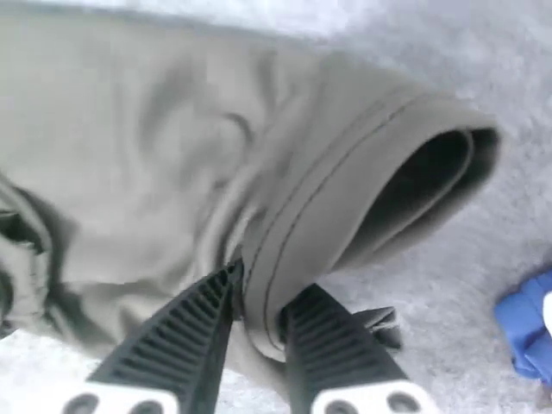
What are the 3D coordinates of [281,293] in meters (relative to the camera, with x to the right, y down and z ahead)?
(-0.001, 0.026, 0.115)

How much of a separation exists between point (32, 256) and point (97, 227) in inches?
1.15

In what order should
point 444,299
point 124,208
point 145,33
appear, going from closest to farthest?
point 145,33, point 124,208, point 444,299

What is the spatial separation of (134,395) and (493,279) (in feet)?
0.56

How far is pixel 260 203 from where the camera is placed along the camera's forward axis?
0.16m

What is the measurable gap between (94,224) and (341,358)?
0.13 meters

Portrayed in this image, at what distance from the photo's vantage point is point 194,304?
10.4 cm

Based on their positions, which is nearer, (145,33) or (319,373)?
(319,373)

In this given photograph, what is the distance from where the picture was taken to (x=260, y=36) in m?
0.15

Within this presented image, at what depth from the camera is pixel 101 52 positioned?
0.477ft

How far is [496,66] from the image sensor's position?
0.502 ft

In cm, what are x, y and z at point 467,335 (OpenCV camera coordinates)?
(9.4, 6.6, 20.0)

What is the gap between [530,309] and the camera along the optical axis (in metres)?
0.18

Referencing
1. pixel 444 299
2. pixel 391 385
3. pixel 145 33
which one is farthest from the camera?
pixel 444 299

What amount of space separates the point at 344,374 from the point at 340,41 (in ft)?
0.39

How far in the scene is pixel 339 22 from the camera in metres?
0.15

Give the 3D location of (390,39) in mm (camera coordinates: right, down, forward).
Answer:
(41, -64, 150)

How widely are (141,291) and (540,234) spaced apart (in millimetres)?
184

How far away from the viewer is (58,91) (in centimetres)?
15.1

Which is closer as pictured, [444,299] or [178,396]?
[178,396]

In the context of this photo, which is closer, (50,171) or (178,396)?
(178,396)

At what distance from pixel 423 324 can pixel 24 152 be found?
0.647 feet

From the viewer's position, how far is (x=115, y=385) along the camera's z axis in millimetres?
79
